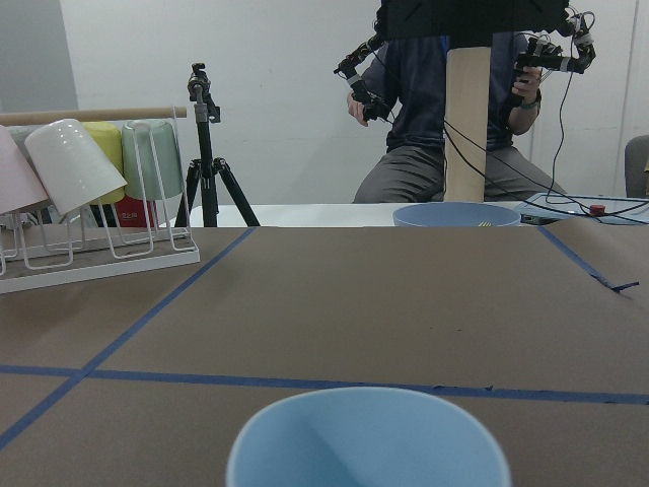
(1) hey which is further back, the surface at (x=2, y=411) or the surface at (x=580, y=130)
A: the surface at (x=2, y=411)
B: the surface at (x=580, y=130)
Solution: B
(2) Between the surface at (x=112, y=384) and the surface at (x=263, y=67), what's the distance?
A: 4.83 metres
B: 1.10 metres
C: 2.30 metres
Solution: C
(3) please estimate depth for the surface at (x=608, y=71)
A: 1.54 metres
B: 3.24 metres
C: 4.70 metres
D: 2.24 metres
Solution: D
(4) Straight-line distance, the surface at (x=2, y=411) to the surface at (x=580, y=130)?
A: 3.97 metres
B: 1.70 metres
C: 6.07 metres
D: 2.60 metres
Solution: D
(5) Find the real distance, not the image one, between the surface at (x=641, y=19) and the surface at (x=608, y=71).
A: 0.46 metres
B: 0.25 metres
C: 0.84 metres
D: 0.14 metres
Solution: B
